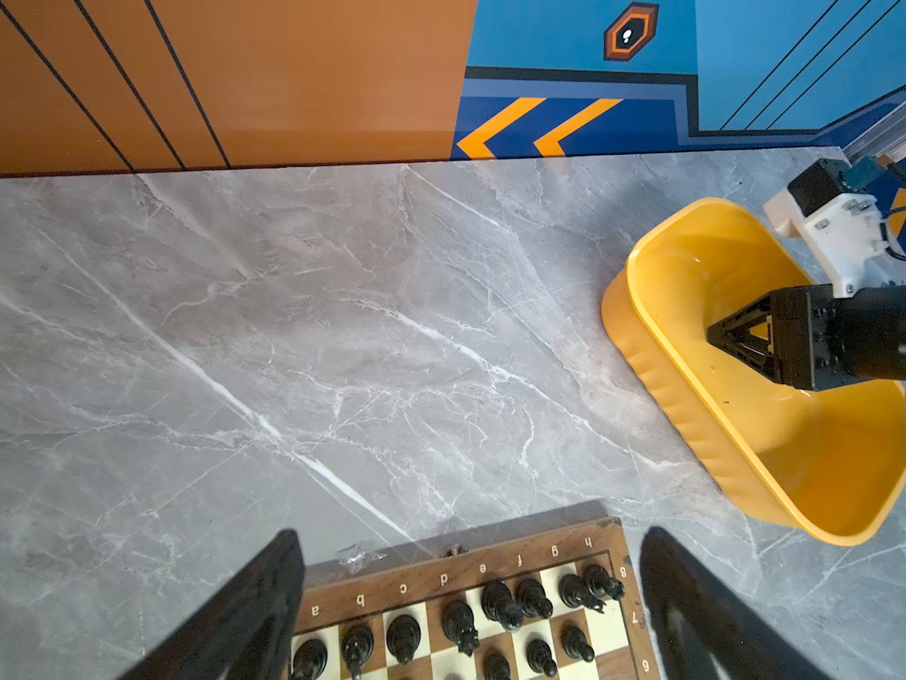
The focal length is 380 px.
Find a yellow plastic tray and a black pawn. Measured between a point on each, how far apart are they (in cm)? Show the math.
Yellow plastic tray: pixel (810, 459), depth ≈ 33.8 cm
Black pawn: pixel (534, 603), depth ≈ 22.9 cm
Difference in the image plane ≈ 26.7 cm
Depth difference = 33.8 - 22.9 = 10.9 cm
Distance = √(difference in the image plane² + depth difference²) = √(26.7² + 10.9²) = 28.8 cm
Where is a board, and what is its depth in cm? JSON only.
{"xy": [417, 589], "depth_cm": 23.7}
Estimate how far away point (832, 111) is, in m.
0.465
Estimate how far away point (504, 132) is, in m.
0.377
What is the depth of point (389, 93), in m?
0.313
